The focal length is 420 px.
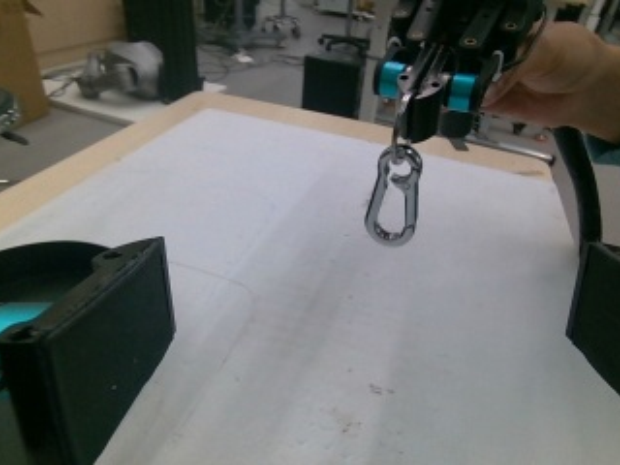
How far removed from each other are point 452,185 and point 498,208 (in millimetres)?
63

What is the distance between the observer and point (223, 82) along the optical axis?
8.781ft

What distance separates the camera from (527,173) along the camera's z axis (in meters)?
0.553

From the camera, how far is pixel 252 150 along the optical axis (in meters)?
0.537

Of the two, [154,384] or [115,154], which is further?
[115,154]

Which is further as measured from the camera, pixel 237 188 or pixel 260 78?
pixel 260 78

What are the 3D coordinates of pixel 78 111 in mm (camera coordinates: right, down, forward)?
(-1154, -605, 2139)

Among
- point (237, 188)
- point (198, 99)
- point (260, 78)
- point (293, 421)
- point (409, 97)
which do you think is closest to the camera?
point (409, 97)

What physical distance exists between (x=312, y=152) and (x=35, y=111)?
200.5 centimetres

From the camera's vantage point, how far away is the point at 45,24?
2480mm

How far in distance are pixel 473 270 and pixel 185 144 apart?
1.227 ft

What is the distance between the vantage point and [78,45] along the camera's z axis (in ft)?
8.899

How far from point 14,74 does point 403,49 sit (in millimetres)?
2193

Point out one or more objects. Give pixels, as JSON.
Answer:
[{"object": "silver carabiner", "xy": [396, 200]}]

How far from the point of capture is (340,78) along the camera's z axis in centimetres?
208.0

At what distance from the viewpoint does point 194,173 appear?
0.482 metres

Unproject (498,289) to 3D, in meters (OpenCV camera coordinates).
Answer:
(0.166, 0.050, 0.362)

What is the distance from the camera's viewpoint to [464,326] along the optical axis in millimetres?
324
